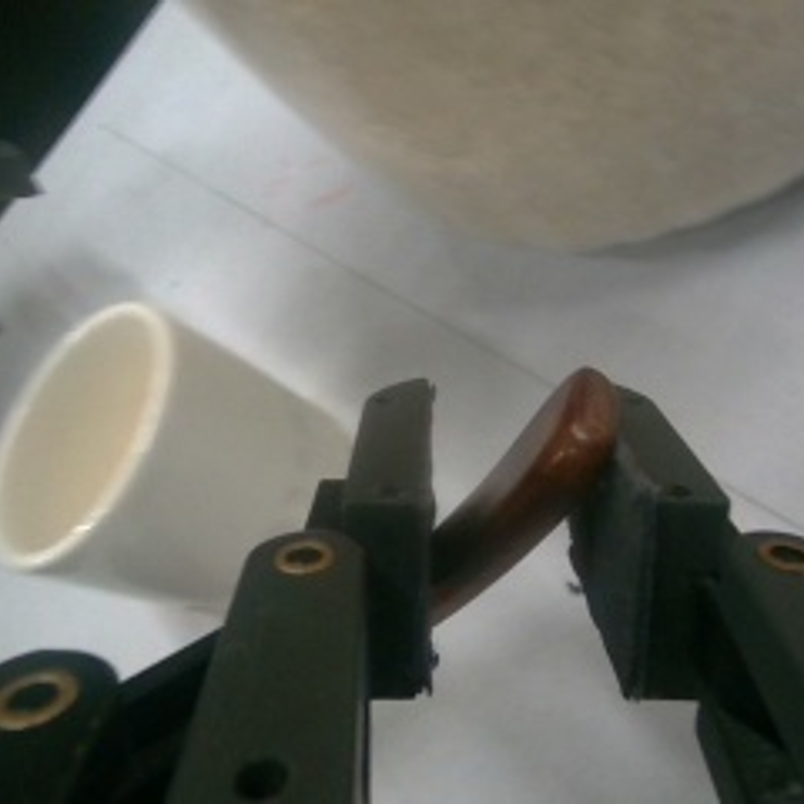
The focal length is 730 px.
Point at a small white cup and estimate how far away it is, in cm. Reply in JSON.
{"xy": [165, 457], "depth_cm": 14.3}
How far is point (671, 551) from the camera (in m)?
0.074
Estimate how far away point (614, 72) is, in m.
0.113
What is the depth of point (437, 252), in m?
0.220
